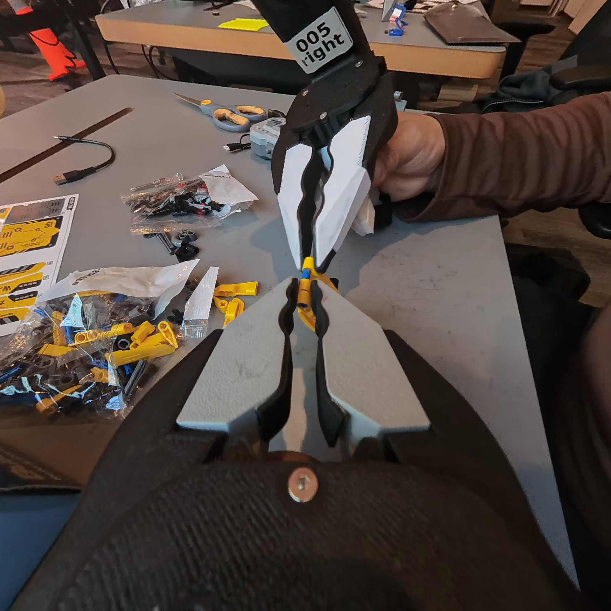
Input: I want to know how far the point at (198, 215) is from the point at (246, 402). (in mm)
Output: Approximately 264mm.
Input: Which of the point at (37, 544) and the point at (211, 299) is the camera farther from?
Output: The point at (211, 299).
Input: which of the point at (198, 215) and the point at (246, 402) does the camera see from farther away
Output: The point at (198, 215).
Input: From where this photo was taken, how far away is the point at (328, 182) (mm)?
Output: Approximately 158mm.
